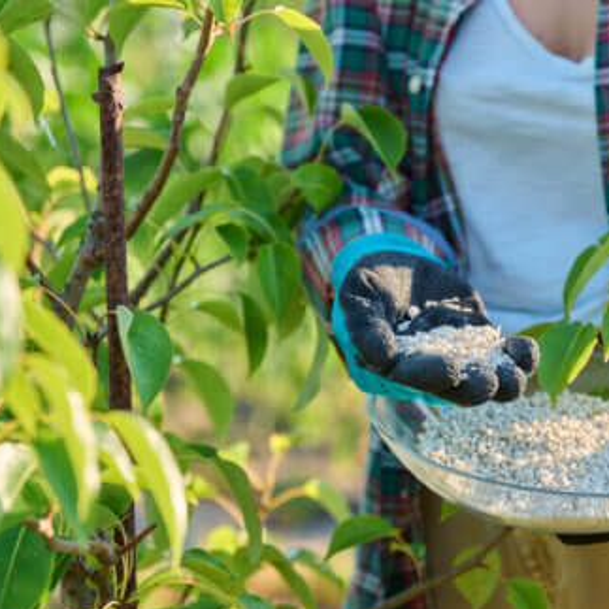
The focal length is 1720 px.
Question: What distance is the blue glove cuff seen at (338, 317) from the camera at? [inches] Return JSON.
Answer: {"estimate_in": 46.5}

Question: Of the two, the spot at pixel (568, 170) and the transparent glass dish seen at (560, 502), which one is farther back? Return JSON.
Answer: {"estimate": "spot at pixel (568, 170)"}

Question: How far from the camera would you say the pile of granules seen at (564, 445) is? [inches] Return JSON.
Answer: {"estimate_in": 45.9}

